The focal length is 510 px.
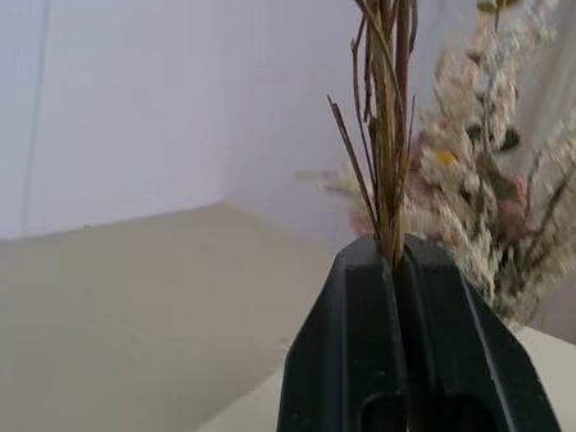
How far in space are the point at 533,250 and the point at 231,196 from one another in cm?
81.6

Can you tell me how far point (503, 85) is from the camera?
0.633ft

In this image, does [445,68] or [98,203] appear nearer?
[445,68]

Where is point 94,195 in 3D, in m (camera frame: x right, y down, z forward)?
(-0.271, -0.029, 0.737)

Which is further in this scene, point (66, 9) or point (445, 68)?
point (66, 9)

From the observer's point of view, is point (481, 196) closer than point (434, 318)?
No

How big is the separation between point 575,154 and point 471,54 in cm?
6.6

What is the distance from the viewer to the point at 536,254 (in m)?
0.223

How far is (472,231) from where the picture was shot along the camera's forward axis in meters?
0.207

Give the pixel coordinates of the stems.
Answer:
(386, 58)

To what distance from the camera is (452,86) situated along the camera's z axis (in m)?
0.199

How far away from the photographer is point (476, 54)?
0.198 metres

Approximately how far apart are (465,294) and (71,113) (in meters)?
0.676

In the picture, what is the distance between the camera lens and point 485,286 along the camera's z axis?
21.3cm

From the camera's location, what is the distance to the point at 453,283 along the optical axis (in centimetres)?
7.4

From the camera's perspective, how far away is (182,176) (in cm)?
87.4

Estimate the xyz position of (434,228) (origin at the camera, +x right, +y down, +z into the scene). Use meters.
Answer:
(0.061, 0.005, 0.204)

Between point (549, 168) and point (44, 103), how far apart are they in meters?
0.590
